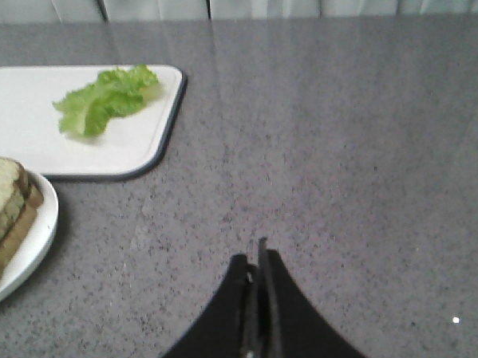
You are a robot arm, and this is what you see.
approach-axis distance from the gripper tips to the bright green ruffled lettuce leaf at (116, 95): 396 mm.
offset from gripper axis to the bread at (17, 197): Left by 213 mm; down by 73 mm.
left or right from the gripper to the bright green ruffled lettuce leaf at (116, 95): Left.
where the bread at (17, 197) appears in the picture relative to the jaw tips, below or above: Above.
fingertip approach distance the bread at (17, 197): 229 mm.
